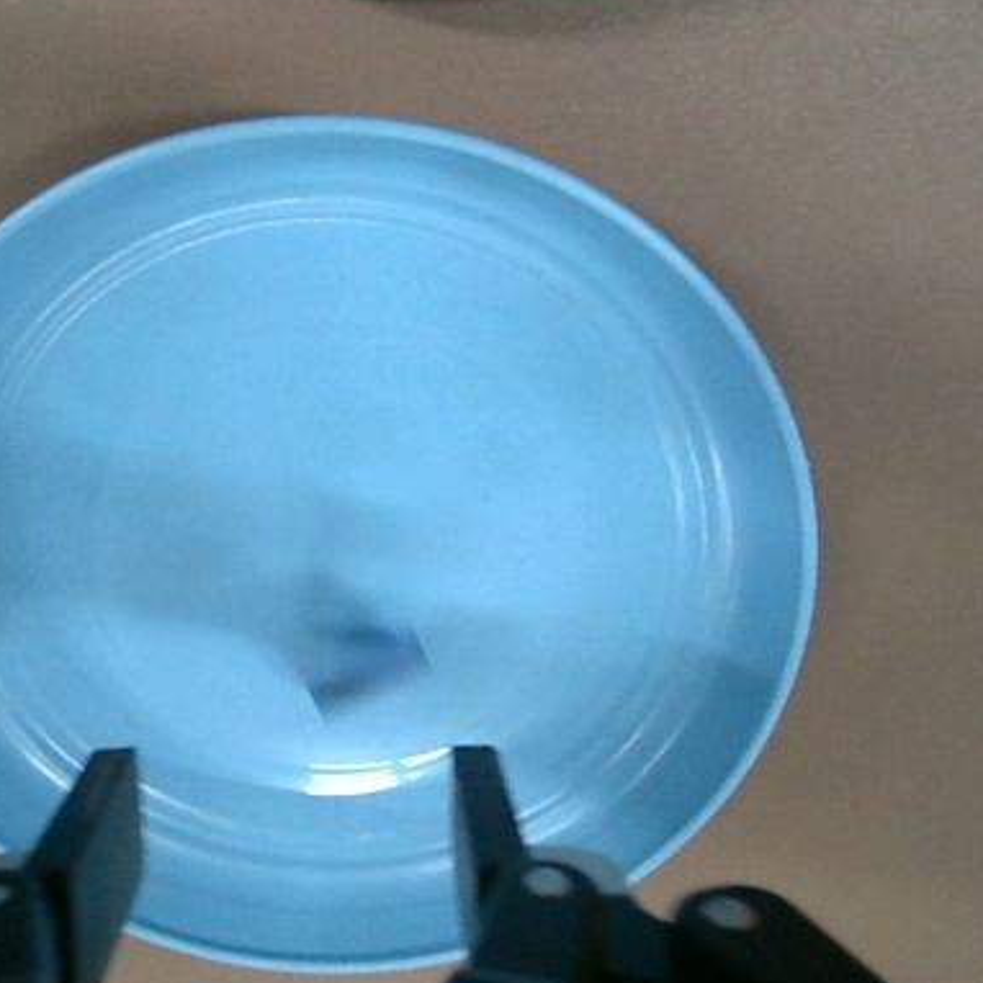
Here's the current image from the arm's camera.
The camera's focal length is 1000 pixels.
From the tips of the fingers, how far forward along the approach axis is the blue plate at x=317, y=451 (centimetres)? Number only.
5.6
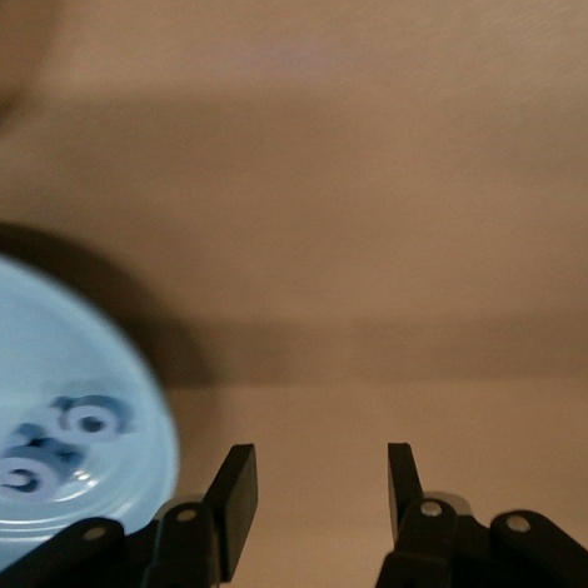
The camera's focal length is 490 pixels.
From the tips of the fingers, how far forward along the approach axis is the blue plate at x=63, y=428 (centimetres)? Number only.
6.9
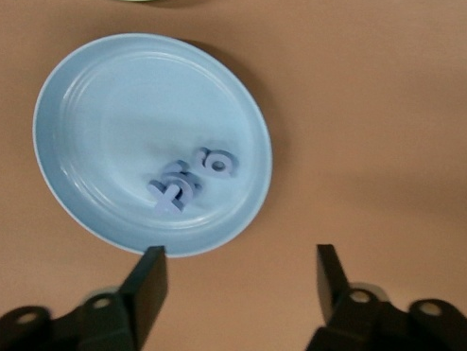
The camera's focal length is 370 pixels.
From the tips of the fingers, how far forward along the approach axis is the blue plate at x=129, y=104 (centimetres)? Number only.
14.9
